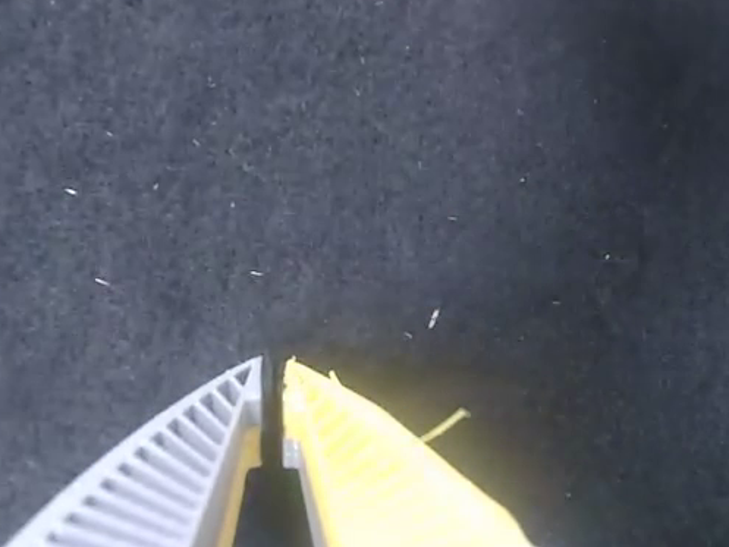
the point at <304, 25> depth value - 5.6in.
camera distance difference the point at <715, 484> vs the point at <135, 471> - 2.0in.
distance between the point at <304, 25> and the point at <297, 266> - 2.0in.
the point at <492, 387> depth value - 5.7in.
